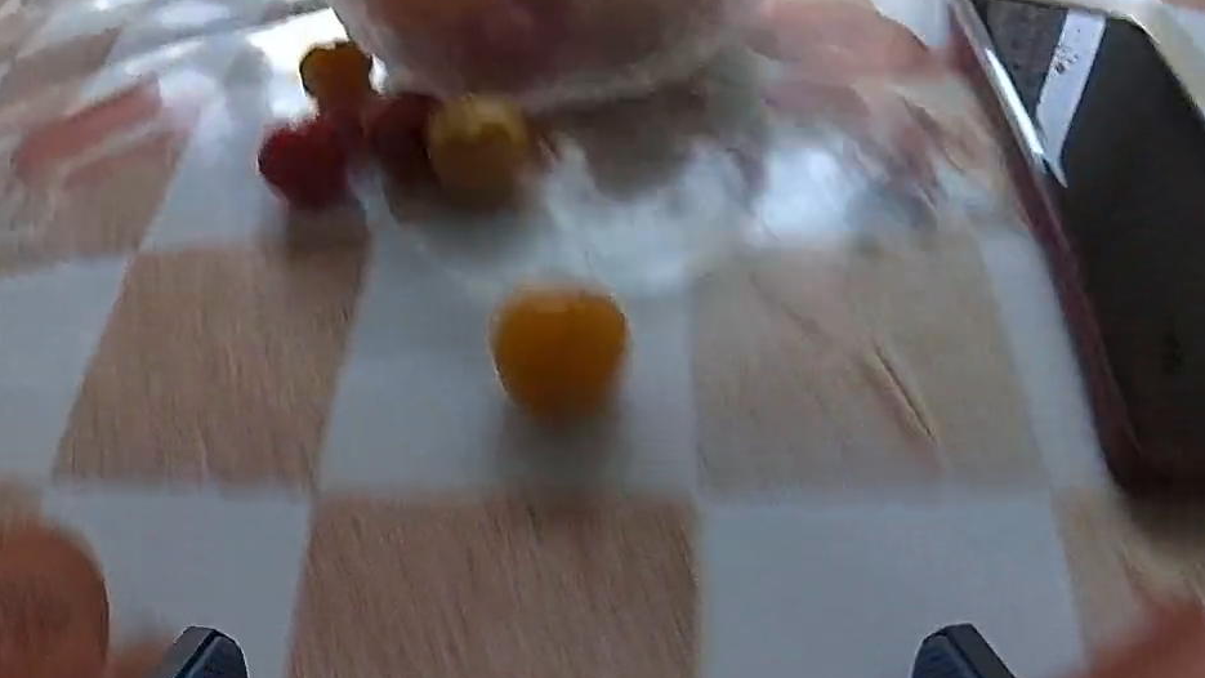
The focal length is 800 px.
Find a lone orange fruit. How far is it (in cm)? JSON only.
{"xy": [557, 352], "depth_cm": 12.5}
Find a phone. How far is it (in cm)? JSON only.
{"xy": [1155, 253], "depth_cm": 14.0}
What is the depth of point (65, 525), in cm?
13.5
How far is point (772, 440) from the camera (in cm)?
13.5
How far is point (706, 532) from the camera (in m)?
0.127
